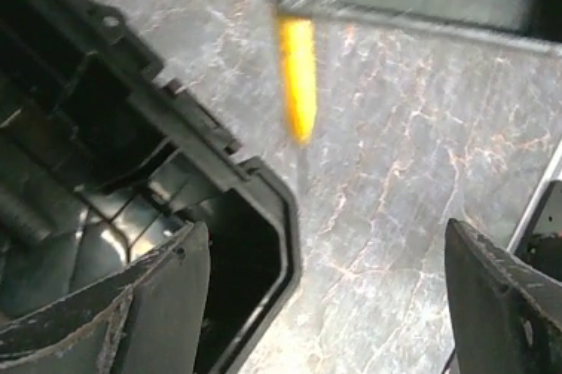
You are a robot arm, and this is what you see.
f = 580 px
| distance camera to the yellow knife at [290, 25] | 6 in. |
| gripper advance needed to reach the toolbox at [28, 146] | 6 in. |
| side offset from the gripper to the toolbox at [28, 146] | 7 in left. |
